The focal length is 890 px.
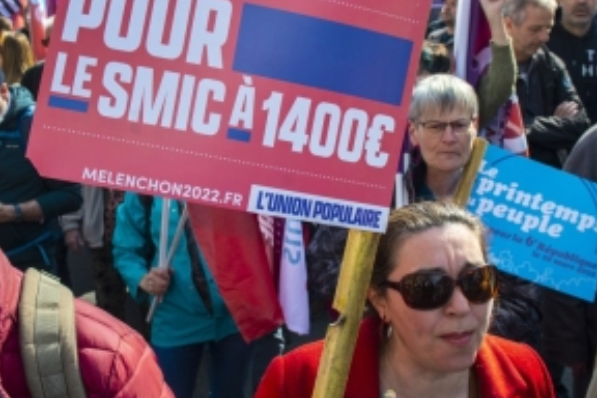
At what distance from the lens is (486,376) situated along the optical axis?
1.99 meters

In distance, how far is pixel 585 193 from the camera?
10.6ft

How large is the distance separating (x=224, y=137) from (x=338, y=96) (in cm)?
22

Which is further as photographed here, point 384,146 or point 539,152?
point 539,152

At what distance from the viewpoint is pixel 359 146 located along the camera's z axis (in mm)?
1609

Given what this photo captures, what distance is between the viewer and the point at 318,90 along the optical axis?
160 centimetres

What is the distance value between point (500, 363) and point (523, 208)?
130 centimetres

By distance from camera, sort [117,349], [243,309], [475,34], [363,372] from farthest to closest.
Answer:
[475,34] → [243,309] → [363,372] → [117,349]

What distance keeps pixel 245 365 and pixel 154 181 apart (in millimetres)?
2000

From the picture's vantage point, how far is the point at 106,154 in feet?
5.23

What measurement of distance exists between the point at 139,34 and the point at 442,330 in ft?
2.93

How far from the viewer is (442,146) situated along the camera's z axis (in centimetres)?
312

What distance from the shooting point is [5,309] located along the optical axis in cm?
156

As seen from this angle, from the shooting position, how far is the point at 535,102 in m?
4.61

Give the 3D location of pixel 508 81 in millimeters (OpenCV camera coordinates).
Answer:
(900, -504, 3845)

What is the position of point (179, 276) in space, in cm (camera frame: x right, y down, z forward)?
(-44, 29, 330)

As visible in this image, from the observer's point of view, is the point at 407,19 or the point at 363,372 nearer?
the point at 407,19

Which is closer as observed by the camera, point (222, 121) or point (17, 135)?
point (222, 121)

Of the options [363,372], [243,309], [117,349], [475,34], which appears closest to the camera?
[117,349]

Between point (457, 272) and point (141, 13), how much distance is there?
2.89ft

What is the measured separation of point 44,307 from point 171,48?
514mm

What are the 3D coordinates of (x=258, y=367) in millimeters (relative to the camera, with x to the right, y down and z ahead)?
(-160, 659, 3529)

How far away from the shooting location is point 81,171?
1.58m
